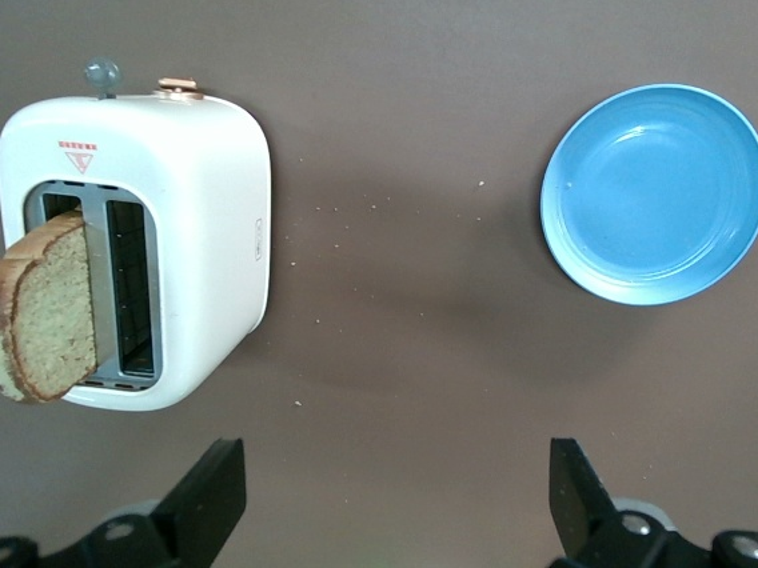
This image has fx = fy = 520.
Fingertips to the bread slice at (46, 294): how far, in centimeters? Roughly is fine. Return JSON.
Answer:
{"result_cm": 27}
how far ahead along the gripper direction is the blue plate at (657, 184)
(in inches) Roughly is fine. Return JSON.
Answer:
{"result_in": 12}
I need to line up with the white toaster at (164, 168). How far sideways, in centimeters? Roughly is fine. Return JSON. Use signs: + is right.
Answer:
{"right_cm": -16}
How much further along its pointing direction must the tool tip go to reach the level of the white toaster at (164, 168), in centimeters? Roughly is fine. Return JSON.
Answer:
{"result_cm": 17}
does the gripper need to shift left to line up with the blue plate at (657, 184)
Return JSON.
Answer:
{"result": false}
